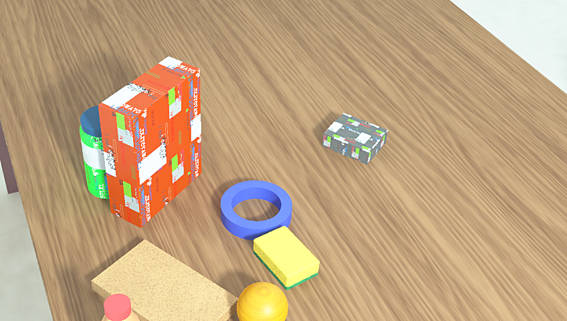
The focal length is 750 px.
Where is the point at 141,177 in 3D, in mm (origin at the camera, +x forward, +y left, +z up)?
(1072, 202, -24)

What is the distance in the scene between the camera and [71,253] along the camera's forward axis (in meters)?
1.076

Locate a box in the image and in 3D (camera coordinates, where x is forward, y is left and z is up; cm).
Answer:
(354, 138), at (127.5, -12.0, 3.7)

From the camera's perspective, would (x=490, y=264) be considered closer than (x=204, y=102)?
Yes

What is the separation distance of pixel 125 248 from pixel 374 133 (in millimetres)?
466

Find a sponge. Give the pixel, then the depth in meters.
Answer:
(285, 257), 1.054 meters

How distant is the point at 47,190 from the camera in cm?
117.6

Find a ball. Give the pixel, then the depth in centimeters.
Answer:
(262, 303), 94.6 centimeters

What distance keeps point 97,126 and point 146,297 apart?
262mm

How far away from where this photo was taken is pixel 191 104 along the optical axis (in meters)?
1.118

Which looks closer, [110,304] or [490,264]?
[110,304]

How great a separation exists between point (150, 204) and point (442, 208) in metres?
0.456

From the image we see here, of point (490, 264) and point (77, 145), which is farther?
point (77, 145)

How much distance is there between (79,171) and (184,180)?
0.575 ft

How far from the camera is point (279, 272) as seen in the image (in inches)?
41.04

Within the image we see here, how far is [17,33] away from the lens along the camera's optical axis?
1.532 meters

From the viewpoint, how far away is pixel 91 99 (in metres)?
1.369

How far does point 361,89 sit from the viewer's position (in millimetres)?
1445

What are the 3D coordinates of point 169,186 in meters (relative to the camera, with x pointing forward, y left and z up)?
(1.152, 0.174, -0.040)

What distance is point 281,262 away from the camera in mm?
1047
